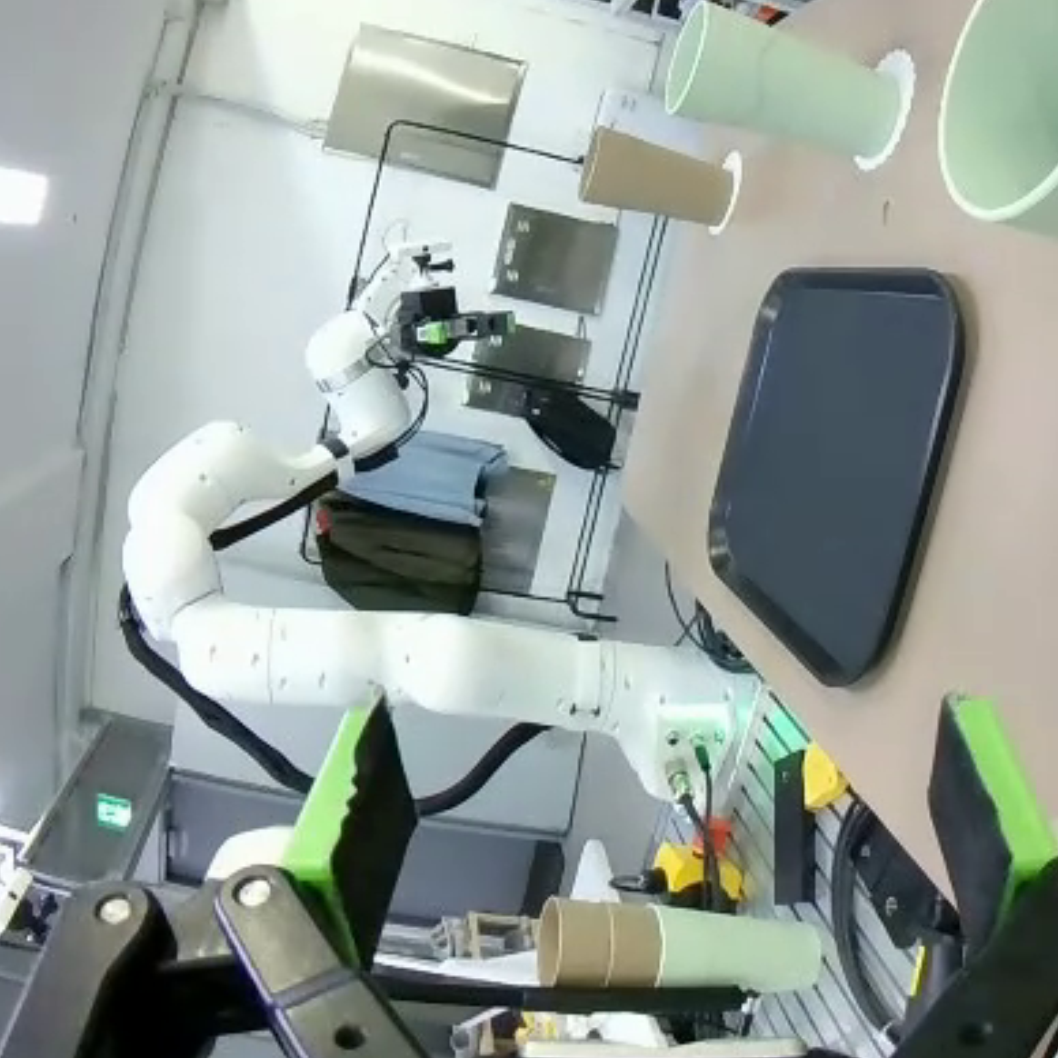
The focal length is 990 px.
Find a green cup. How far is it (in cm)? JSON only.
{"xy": [748, 74], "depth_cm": 64.2}
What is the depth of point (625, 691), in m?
1.08
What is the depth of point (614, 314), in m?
4.29
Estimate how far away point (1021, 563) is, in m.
0.46
